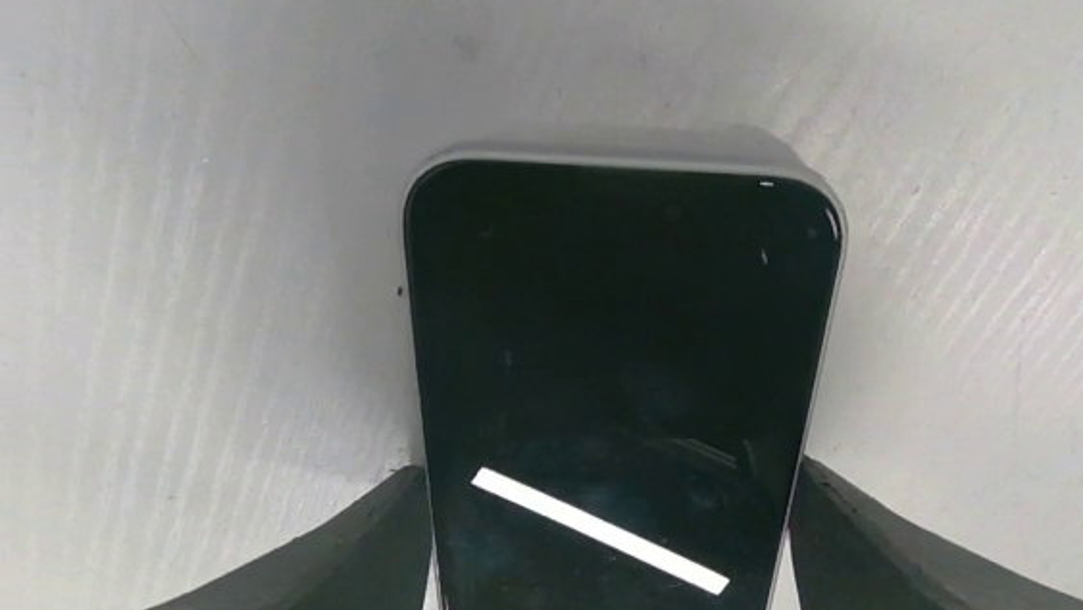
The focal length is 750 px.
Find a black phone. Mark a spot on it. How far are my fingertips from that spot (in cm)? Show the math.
Where the fingertips would meet: pixel (611, 476), depth: about 14.9 cm
Black phone: pixel (606, 455), depth: about 13.6 cm
Forward = object depth - fingertip depth = 13.6 - 14.9 = -1.3 cm
Right of the fingertips: about -0.1 cm
Down from the fingertips: about -0.5 cm
Straight-line distance = sqrt(forward^2 + right^2 + down^2) = sqrt((-1.3)^2 + (-0.1)^2 + (-0.5)^2) = 1.4 cm
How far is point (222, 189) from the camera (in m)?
0.120
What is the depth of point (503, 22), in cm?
11.1
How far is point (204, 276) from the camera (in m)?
0.127
